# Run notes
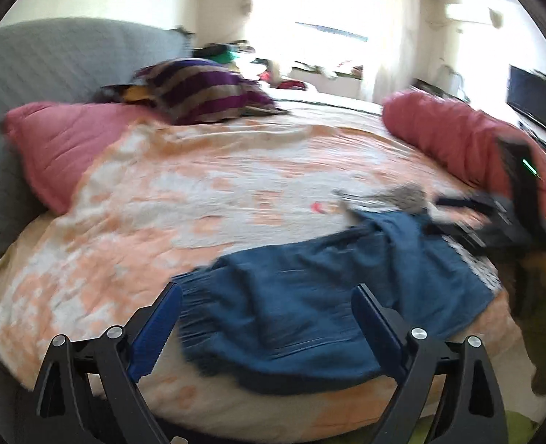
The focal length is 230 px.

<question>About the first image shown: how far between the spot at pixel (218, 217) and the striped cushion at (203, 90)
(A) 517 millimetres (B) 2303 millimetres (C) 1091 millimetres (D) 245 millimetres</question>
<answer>A</answer>
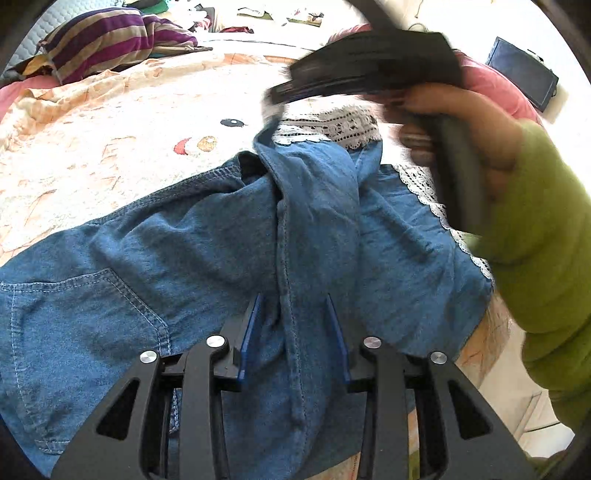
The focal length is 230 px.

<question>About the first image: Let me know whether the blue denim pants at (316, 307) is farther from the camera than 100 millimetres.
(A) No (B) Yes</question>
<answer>B</answer>
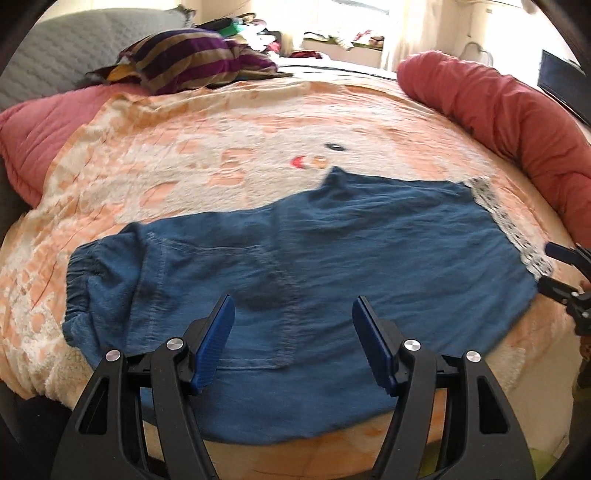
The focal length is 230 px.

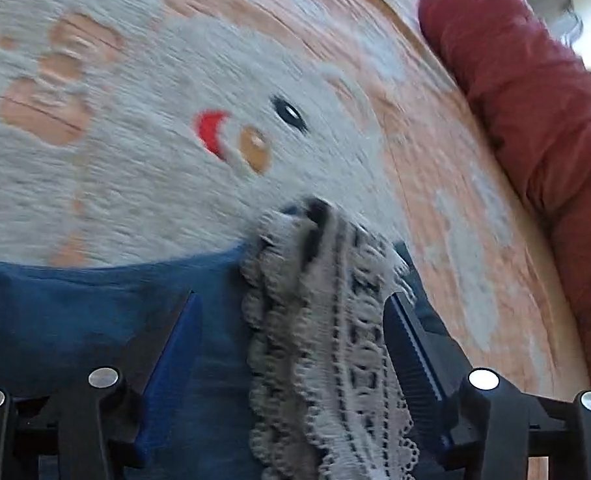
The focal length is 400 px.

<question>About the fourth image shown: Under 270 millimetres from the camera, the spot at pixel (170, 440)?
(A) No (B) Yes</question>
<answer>B</answer>
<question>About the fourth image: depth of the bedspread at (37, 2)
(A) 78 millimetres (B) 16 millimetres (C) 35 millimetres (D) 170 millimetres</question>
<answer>D</answer>
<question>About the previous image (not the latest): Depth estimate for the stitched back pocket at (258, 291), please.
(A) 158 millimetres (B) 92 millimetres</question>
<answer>A</answer>
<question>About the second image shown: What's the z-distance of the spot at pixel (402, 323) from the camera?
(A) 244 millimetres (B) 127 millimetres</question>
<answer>B</answer>
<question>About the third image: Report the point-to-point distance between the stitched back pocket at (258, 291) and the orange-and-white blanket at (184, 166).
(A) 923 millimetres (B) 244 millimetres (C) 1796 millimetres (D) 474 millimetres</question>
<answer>B</answer>
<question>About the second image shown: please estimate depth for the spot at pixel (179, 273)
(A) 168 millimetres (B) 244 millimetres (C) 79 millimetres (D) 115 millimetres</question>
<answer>D</answer>
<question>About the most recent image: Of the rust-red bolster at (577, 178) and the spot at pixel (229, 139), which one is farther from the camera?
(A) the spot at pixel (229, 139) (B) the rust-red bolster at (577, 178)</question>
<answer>B</answer>
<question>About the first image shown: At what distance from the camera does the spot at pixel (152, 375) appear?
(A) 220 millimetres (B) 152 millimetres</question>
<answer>B</answer>
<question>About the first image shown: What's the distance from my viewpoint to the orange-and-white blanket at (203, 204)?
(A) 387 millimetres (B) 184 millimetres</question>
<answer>A</answer>
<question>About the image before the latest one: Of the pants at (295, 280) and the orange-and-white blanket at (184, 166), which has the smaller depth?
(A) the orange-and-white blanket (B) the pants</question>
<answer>B</answer>
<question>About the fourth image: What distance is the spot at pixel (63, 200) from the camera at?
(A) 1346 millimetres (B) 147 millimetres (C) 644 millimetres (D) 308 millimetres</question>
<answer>B</answer>
